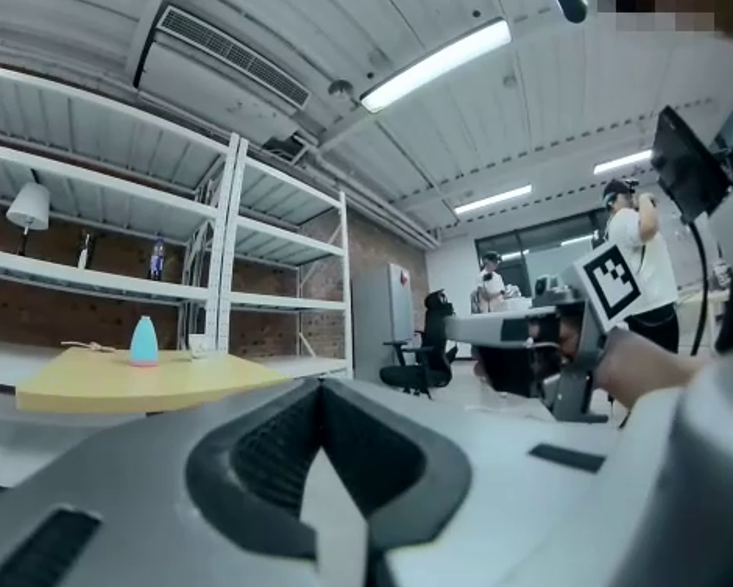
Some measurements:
The range from the camera to the spot at (309, 325) is 7.5 ft.
Between the spot at (317, 113) and the spot at (233, 92), the lens is nearest to the spot at (233, 92).
Of the spot at (169, 163) and the spot at (526, 136), the camera is farther from the spot at (526, 136).
The estimated depth of the spot at (418, 375) from the camera is 6.0 ft.
